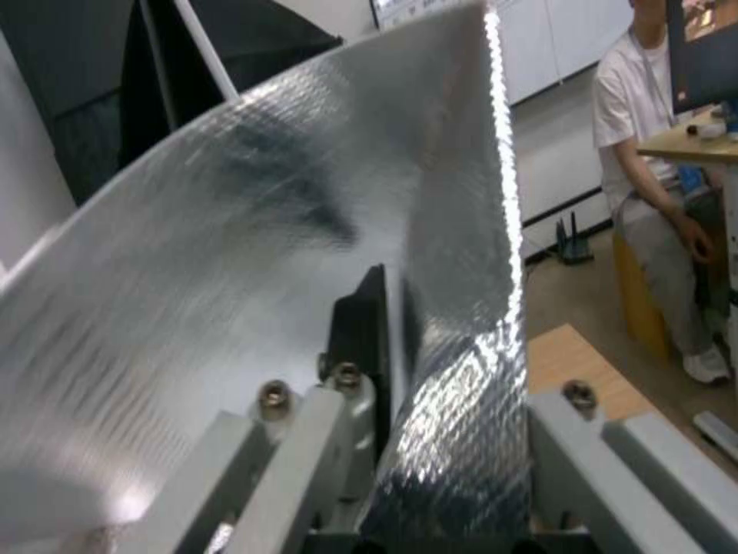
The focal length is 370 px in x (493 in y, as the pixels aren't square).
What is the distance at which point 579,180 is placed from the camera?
2648mm

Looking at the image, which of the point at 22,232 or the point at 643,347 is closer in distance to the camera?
the point at 22,232

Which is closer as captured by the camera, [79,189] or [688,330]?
[79,189]

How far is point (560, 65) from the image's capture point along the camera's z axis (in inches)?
84.70

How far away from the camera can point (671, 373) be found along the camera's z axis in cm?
149.6

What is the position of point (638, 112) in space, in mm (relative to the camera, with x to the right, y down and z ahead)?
(1014, -472, 1398)

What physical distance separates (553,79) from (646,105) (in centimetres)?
86.6

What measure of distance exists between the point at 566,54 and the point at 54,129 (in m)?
2.38

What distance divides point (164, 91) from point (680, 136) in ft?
4.70

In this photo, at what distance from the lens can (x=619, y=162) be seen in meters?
1.47

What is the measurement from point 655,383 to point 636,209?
530 millimetres

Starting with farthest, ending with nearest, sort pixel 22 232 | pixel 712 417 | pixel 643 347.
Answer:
1. pixel 643 347
2. pixel 712 417
3. pixel 22 232

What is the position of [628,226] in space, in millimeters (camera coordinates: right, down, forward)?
(1021, -155, 1466)

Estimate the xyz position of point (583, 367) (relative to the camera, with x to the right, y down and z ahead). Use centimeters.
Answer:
(30.6, 9.6, 53.6)

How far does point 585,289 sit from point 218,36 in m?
2.15

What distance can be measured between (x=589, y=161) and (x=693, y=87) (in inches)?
77.08

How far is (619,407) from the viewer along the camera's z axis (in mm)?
458

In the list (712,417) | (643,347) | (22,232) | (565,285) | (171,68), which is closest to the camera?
(22,232)

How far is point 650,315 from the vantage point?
1595mm

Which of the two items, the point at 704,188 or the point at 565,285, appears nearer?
the point at 704,188

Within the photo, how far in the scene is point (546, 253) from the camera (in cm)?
275.2

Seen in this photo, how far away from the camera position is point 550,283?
244.8cm

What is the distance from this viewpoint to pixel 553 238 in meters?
2.72
